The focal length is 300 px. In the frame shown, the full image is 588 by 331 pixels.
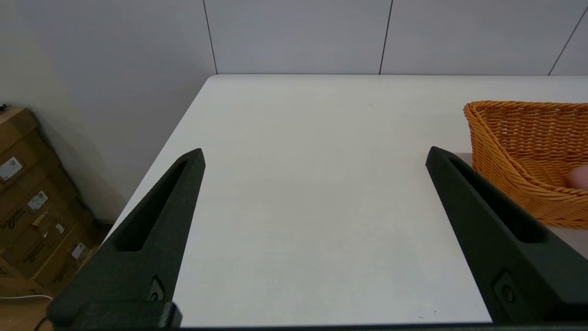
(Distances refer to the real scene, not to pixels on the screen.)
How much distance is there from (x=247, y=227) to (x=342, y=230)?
0.12m

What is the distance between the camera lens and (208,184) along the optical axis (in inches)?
16.51

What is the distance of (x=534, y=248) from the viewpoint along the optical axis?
7.3 cm

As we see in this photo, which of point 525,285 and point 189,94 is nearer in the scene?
point 525,285

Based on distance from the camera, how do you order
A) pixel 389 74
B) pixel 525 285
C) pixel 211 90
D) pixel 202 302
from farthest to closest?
pixel 389 74, pixel 211 90, pixel 202 302, pixel 525 285

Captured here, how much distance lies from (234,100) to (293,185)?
271 millimetres

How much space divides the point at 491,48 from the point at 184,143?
0.69m

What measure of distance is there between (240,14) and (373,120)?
14.09 inches

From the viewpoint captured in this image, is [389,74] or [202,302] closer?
[202,302]

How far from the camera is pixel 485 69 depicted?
2.280ft

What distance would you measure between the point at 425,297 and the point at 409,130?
31.0 cm

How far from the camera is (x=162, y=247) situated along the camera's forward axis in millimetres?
79

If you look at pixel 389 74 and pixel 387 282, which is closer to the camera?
pixel 387 282

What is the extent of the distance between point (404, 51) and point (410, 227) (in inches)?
18.27

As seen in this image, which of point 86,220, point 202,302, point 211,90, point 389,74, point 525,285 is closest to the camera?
point 525,285

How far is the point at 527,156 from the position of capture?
450 millimetres

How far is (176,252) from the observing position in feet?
0.29

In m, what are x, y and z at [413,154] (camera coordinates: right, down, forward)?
(0.185, -0.025, 0.476)

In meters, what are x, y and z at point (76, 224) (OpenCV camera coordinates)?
(-0.800, 0.197, 1.057)

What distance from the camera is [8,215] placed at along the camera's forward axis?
82.2 centimetres

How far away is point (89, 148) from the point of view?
88.9 cm

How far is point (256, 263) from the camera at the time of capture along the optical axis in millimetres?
326

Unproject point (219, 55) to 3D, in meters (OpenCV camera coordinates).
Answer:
(-0.180, -0.262, 0.677)
